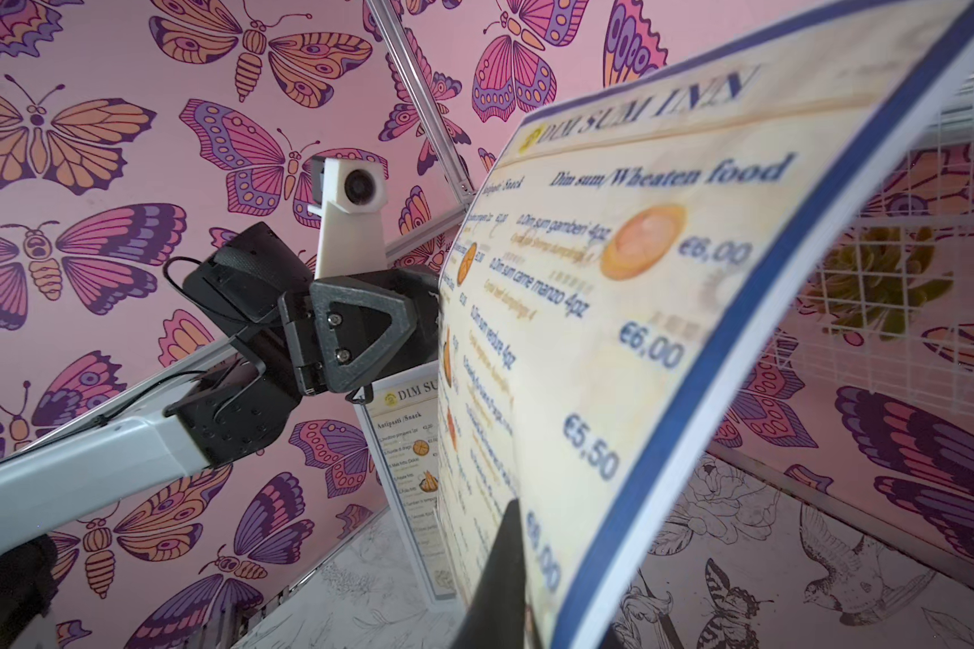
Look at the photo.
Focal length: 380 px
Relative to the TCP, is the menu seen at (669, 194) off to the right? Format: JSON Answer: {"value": true}
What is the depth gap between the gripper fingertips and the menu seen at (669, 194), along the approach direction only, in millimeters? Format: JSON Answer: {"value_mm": 10}
